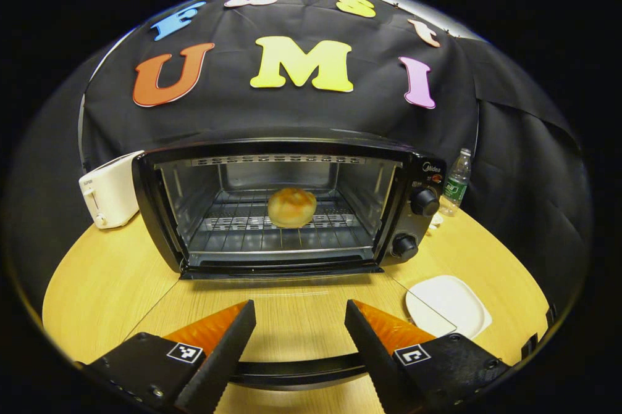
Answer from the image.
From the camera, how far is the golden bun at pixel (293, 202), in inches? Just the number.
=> 9.7
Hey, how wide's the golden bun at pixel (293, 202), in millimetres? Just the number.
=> 64
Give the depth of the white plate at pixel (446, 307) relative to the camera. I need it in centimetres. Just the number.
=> 19.9
